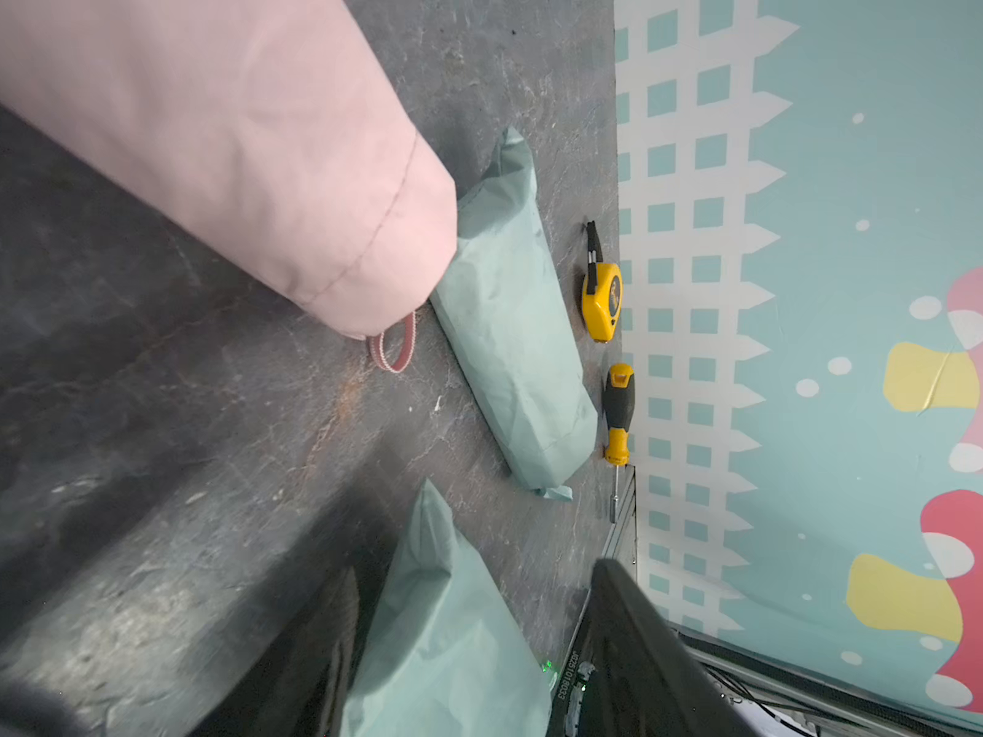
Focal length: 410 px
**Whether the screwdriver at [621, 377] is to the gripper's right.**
Yes

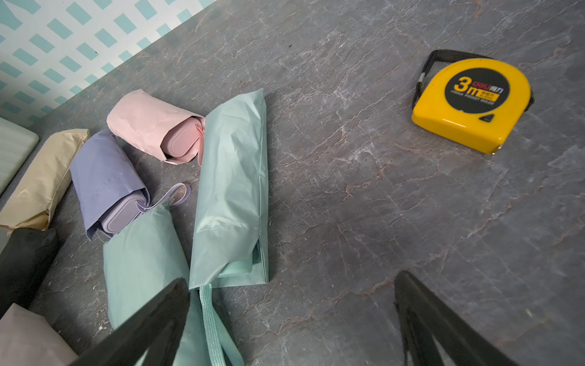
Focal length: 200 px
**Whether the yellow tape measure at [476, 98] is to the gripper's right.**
Yes

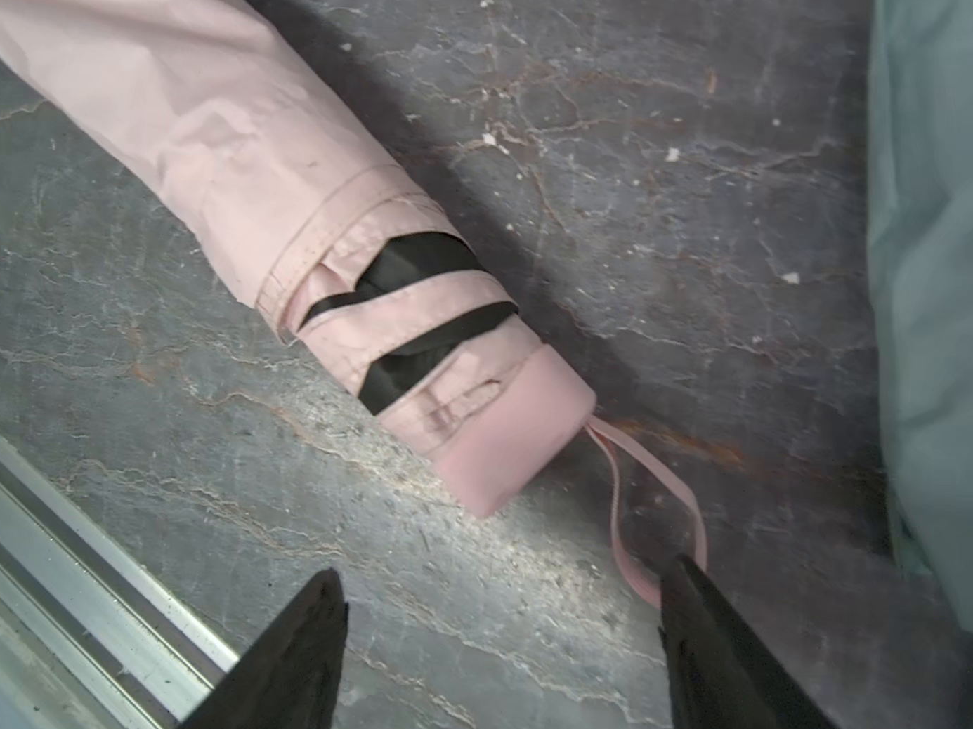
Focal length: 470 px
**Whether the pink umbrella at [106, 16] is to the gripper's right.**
No

